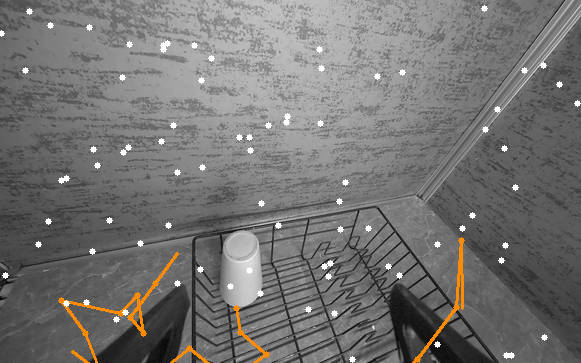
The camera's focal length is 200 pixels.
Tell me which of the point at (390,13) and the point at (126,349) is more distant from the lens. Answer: the point at (390,13)
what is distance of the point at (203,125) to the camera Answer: 35.2 centimeters
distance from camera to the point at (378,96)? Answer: 43.8 centimeters
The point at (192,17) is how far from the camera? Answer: 25.8 centimeters
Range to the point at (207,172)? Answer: 41.8 centimeters
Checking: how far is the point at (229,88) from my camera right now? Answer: 32.6 centimeters
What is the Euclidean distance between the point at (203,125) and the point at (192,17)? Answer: 14.2 centimeters
